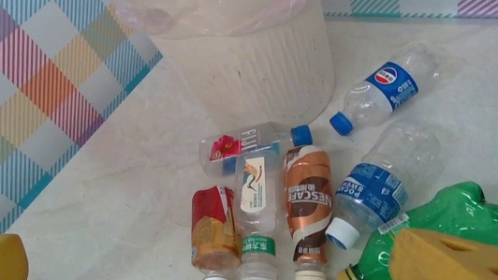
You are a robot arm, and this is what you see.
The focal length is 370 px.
To center on the green bottle at pixel (459, 211), the arm must translate right.
The forward offset of the green bottle at pixel (459, 211) from the gripper's fingertips along the gripper's axis is 19.2 cm.
